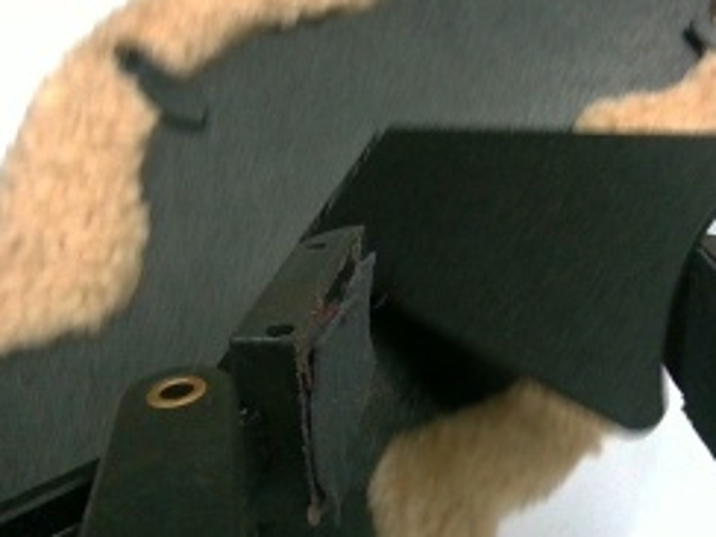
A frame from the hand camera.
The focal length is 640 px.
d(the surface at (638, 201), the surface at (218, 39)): 10 cm
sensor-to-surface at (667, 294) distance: 9 cm
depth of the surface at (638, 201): 10 cm
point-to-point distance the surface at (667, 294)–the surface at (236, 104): 10 cm
